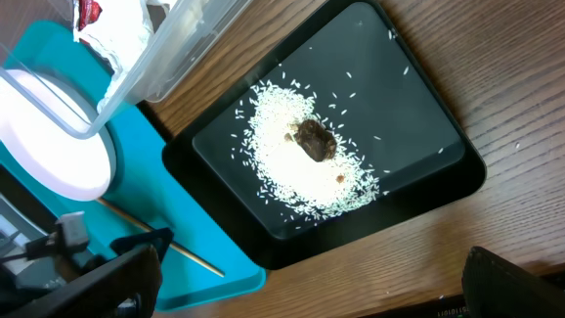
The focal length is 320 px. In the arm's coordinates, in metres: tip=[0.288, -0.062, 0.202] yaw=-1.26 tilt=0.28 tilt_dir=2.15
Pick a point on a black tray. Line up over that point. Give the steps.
Black tray: pixel (396, 108)
Where the gripper would land: (376, 75)
Gap right in the picture: about 0.021 m
Gap up in the picture: about -0.028 m
Picture right, in the arm's axes = (cos(yaw), sin(yaw)) = (cos(-1.26), sin(-1.26)) = (0.306, -0.952)
Picture up, in the arm's axes = (-sin(yaw), cos(yaw)) = (0.952, 0.306)
Move = gap right * picture right + gap up * picture up = 0.021 * (0.306, -0.952) + (-0.028) * (0.952, 0.306) = (-0.020, -0.029) m
Target = tip + move = (0.288, -0.062) + (-0.020, -0.029) = (0.268, -0.091) m
Length of the move = sqrt((-0.020)^2 + (-0.029)^2) = 0.035 m
Already lined up (within 0.02 m)? 0.035 >= 0.02, so no
